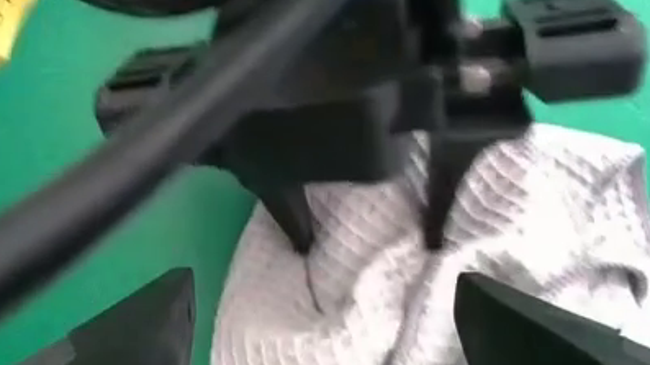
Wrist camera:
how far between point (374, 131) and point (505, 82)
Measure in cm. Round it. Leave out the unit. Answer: 5
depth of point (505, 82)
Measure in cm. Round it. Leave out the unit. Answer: 15
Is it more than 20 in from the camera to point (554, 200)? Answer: no
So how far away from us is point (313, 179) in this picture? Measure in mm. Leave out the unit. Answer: 142
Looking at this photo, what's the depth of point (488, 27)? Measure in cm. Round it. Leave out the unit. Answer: 15
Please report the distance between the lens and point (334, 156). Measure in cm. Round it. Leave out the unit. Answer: 13
